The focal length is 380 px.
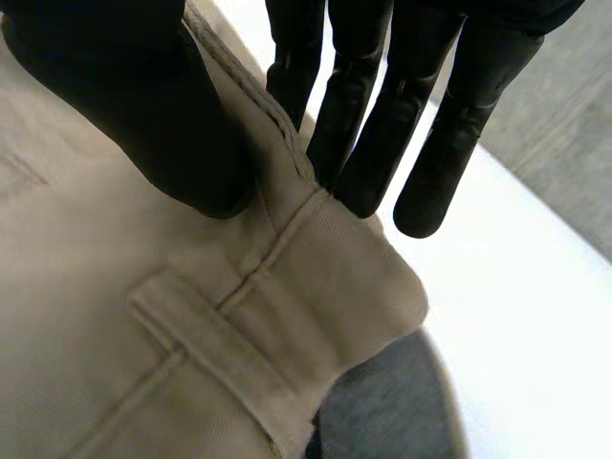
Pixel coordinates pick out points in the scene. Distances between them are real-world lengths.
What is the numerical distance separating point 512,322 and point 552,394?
47 mm

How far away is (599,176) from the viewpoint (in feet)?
1.499

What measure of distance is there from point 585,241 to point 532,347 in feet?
1.035

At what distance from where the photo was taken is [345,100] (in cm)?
12.9

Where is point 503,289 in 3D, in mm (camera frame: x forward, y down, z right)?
(276, 46, 148)

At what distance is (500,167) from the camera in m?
0.520

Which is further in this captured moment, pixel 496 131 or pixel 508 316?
pixel 496 131

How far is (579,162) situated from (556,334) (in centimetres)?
30.7

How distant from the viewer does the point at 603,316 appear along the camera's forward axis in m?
0.328

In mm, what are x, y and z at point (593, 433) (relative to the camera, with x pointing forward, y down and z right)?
(211, 117, 164)

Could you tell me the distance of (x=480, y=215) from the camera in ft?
1.165

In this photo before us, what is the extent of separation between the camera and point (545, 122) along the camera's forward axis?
0.494 metres

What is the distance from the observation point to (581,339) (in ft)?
0.916

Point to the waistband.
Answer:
(316, 277)

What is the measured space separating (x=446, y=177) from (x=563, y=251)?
1.216 feet

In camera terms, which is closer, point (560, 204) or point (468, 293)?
point (468, 293)

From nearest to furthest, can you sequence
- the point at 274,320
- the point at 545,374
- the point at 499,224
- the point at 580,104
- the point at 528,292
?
the point at 274,320 < the point at 545,374 < the point at 528,292 < the point at 499,224 < the point at 580,104

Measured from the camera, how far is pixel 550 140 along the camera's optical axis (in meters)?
0.492
